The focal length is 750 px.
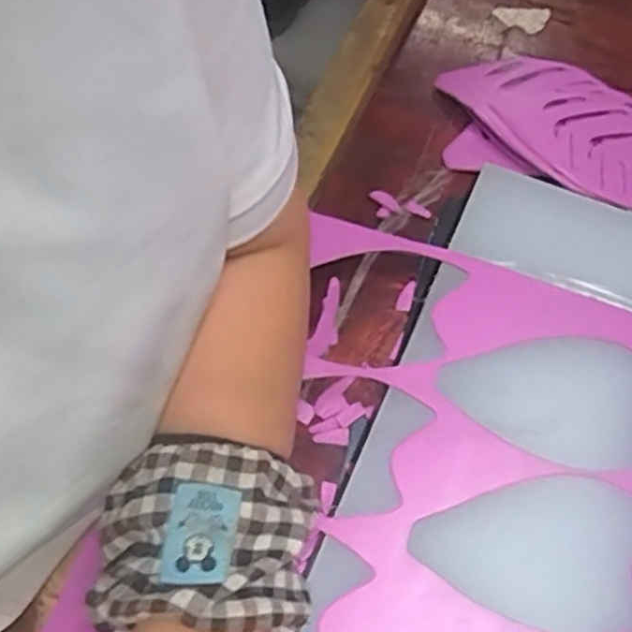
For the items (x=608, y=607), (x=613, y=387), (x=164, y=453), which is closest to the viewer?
(x=164, y=453)

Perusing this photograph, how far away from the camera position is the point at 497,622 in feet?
1.175

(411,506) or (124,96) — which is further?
(411,506)

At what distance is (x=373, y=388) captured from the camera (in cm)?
44.6

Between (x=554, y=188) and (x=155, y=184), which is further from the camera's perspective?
(x=554, y=188)

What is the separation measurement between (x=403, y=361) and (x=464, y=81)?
0.776ft

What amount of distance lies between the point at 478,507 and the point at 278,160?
8.02 inches

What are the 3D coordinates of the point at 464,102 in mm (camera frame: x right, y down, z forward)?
(107, -154, 536)

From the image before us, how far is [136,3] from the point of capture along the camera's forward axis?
7.78 inches

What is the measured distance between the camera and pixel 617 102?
0.529m

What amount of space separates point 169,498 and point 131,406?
42 mm

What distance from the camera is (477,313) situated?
0.431 metres

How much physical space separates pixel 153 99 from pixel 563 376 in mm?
292

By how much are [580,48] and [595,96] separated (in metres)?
0.073

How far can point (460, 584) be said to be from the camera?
14.41 inches

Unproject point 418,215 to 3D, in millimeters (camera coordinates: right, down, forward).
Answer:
(69, -68, 503)

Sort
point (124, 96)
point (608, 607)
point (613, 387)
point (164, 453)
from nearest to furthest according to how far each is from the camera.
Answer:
point (124, 96), point (164, 453), point (608, 607), point (613, 387)

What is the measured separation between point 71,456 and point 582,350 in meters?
0.289

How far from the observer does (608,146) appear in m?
0.510

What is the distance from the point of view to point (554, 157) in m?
0.497

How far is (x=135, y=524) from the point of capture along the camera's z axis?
28.2 centimetres

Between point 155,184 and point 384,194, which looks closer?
point 155,184

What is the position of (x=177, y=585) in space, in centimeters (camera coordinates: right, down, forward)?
(-4.8, 9.3, 26.0)
